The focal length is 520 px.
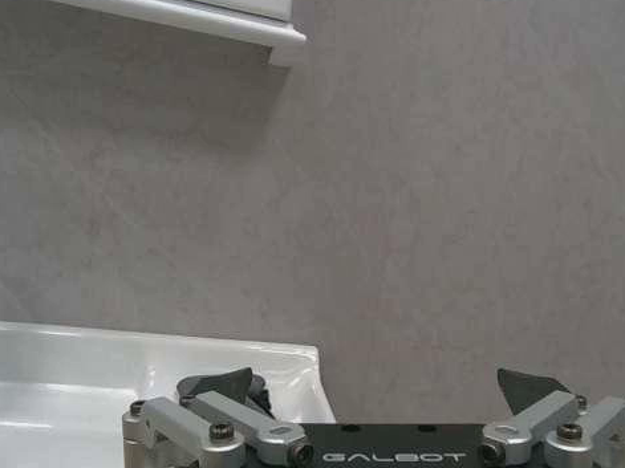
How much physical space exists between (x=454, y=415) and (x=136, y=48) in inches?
26.65

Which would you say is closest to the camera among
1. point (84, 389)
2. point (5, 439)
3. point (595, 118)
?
point (5, 439)

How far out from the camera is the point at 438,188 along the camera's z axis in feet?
2.38

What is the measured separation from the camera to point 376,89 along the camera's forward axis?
0.69 m

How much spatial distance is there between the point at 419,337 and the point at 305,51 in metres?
0.43

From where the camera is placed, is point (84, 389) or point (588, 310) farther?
point (588, 310)

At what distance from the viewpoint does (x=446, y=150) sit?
0.72m

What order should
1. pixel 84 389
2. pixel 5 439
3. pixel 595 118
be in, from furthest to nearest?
pixel 595 118
pixel 84 389
pixel 5 439

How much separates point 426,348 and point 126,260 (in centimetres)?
43.5

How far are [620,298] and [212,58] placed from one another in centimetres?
70.2

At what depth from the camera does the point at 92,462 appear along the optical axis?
56.7 cm

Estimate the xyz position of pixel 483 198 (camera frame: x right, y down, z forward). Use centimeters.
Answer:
(24.6, -5.2, 73.5)

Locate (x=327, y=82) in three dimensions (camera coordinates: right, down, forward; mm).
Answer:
(19, -196, 682)

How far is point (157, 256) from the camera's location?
0.68m

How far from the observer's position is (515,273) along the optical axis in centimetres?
75.9

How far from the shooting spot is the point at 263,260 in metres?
0.70

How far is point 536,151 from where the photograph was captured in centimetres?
73.6

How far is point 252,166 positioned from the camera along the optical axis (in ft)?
2.24

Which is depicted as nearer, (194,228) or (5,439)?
(5,439)

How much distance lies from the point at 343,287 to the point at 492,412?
1.065 feet

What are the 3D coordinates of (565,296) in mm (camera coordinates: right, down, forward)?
(392, 96, 774)

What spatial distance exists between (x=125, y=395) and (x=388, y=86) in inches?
20.52
